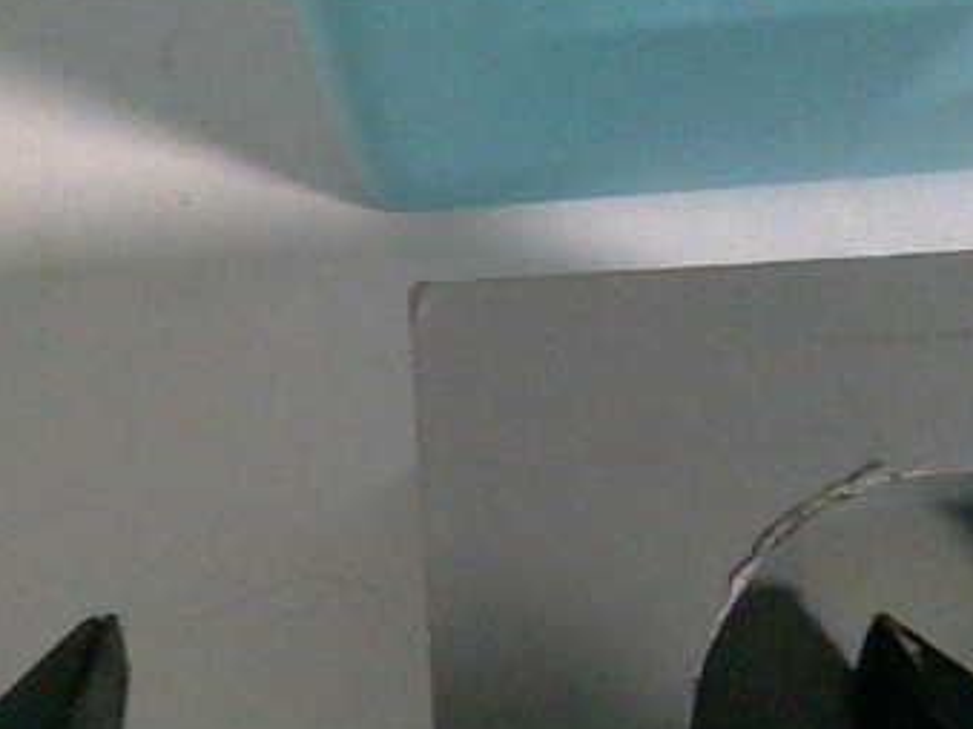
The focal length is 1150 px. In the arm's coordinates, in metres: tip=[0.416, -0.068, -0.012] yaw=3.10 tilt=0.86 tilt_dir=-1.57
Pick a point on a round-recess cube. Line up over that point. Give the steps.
Round-recess cube: pixel (650, 431)
Where the gripper would land: (461, 630)
Offset right in the image: about 0.014 m
Offset up in the image: about 0.015 m
Image right, in the arm's axes = (cos(yaw), sin(yaw)) = (cos(3.10), sin(3.10)) = (-0.999, 0.042)
Image up, in the arm's axes = (-sin(yaw), cos(yaw)) = (-0.042, -0.999)
Move = offset right * image right + offset up * image up = 0.014 * (-0.999, 0.042) + 0.015 * (-0.042, -0.999) = (-0.015, -0.014) m
Target = tip + move = (0.416, -0.068) + (-0.015, -0.014) = (0.401, -0.082) m
Distance to move = sqrt((-0.015)^2 + (-0.014)^2) = 0.021 m
Lined up before the move (within 0.02 m)? 0.021 >= 0.02, so no
